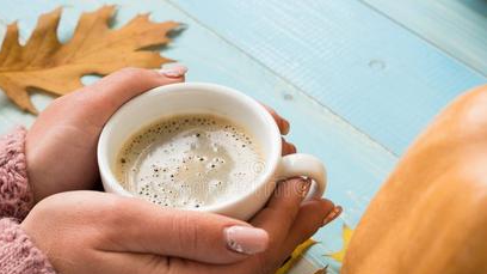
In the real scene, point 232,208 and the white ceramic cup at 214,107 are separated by 75mm, point to point.
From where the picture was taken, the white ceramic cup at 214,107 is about 575mm away.
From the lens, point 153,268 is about 517mm away.
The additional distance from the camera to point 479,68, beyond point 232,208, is 160mm.
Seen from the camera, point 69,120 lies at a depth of 566mm.
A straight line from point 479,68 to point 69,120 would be 272mm long.
